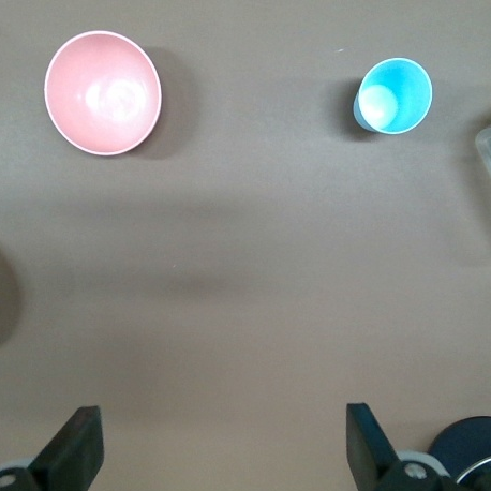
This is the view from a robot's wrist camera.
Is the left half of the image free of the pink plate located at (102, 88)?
No
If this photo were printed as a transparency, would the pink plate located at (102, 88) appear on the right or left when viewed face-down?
Right
